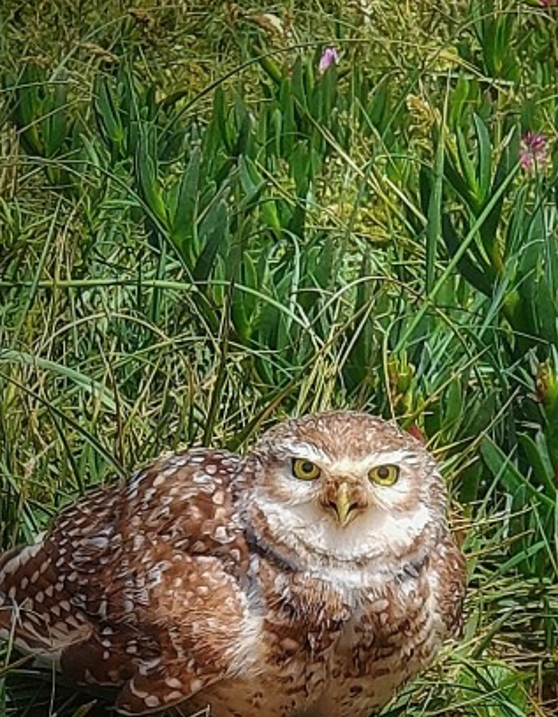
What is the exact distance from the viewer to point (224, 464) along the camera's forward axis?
2401 mm

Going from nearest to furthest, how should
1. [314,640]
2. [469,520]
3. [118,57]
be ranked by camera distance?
[314,640] → [469,520] → [118,57]

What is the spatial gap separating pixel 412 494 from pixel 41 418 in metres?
0.85

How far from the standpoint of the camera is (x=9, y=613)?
7.97 ft

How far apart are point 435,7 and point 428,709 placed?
2130mm

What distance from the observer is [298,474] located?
2.24 metres

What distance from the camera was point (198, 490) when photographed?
2.34 meters

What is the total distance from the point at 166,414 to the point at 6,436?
0.29 metres

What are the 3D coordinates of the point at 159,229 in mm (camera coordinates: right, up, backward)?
(-218, 236, -3202)

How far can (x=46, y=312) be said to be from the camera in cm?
301

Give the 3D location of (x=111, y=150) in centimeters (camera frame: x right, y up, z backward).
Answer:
(-33, 42, -350)

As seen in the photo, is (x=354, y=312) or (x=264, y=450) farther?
(x=354, y=312)

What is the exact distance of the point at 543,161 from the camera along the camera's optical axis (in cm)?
331

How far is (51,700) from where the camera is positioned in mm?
2358

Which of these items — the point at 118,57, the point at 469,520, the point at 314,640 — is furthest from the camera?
the point at 118,57

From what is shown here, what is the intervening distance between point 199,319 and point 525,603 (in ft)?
2.53

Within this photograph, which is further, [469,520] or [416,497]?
[469,520]

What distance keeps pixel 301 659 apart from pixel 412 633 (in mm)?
150

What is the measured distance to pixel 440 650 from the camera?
2.55 metres

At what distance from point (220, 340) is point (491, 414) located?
0.46 metres

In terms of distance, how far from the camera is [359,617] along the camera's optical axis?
221 centimetres

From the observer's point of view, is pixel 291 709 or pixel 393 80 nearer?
pixel 291 709

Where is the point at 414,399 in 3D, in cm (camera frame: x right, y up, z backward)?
(22, -7, -286)
